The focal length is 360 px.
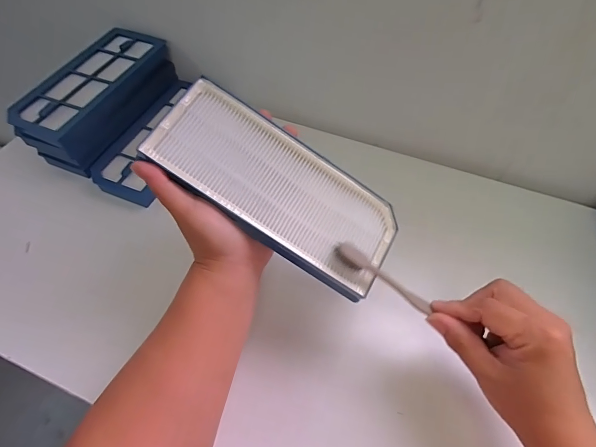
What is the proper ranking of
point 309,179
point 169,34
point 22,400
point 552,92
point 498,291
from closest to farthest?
1. point 498,291
2. point 309,179
3. point 552,92
4. point 169,34
5. point 22,400

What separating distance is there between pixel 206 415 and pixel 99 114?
367 mm

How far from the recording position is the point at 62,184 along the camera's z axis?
0.50m

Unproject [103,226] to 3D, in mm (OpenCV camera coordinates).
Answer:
(-310, 5, 576)

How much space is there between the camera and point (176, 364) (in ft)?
0.84

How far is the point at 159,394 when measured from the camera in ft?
0.82

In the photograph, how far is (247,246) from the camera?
0.910ft

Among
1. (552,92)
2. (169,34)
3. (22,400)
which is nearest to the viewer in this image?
(552,92)

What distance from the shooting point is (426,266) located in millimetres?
639

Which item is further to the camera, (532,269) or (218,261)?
(532,269)

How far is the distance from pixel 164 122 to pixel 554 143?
0.41 meters

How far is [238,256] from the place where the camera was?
272mm

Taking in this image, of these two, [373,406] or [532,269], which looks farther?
[532,269]

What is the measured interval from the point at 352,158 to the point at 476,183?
0.711ft

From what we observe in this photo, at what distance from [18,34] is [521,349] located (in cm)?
100.3

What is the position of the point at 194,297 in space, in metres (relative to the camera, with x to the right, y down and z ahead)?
(-0.076, 0.054, 0.266)

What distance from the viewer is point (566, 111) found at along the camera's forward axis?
1.235ft

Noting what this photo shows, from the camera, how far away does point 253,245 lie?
282 millimetres

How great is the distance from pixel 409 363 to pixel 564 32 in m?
0.33

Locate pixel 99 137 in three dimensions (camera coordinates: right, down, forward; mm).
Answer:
(-249, -108, 455)

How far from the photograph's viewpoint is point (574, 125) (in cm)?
38.1

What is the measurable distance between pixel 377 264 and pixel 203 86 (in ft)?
0.65

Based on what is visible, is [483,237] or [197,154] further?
[483,237]
